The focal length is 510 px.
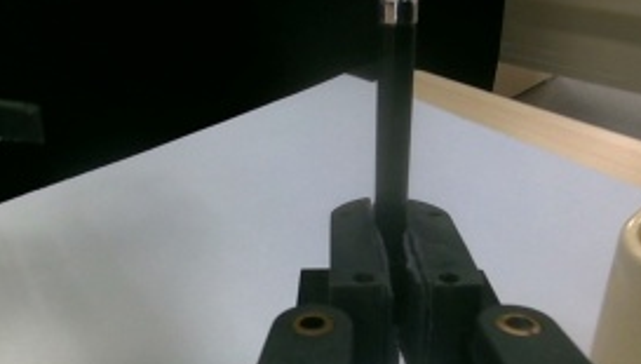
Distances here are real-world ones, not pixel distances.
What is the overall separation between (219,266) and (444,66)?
1.073 metres

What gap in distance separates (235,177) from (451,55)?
97.4 centimetres

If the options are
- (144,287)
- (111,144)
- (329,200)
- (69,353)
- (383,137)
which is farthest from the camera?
(111,144)

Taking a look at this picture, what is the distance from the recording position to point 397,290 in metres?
0.092

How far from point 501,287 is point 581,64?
1419 mm

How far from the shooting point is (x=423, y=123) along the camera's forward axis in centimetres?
48.8

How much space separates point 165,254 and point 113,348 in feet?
0.280

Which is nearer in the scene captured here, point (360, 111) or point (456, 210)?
point (456, 210)

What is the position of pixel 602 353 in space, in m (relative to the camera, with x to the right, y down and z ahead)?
(0.104, 0.063, 0.179)

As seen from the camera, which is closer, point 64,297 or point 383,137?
point 383,137

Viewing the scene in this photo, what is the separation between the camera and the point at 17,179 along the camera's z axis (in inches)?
33.24

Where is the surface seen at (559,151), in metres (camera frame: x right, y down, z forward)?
(0.213, -0.027, 0.444)

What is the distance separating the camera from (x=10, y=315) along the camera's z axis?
0.342 metres

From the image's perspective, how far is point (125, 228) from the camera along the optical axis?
0.411m

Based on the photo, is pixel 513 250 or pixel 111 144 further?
pixel 111 144

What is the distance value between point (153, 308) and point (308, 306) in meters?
0.280

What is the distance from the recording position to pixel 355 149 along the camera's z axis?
0.464 meters

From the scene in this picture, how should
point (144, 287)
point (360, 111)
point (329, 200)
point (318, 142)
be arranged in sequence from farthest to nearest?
1. point (360, 111)
2. point (318, 142)
3. point (329, 200)
4. point (144, 287)

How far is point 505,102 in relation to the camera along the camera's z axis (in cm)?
54.5

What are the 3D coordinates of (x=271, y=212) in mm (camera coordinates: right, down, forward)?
(-38, 24, 399)

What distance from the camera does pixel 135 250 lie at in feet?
1.263

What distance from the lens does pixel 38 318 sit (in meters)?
0.335

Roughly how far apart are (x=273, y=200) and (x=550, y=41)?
55.74 inches
